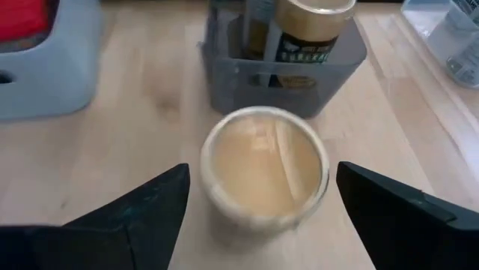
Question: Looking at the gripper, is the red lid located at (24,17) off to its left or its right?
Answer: left

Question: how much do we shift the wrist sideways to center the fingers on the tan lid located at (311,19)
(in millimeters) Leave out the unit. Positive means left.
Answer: -40

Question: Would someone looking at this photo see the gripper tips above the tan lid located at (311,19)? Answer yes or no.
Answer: No

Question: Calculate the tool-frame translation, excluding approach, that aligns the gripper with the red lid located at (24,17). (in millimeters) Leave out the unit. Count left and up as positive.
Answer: [182, 77]

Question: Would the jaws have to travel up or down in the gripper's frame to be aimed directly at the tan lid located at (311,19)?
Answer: up

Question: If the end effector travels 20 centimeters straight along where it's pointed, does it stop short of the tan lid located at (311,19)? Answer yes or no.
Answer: No

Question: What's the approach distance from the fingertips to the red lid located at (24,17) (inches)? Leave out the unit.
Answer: 4.7

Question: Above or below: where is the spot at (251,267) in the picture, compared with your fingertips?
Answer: Below

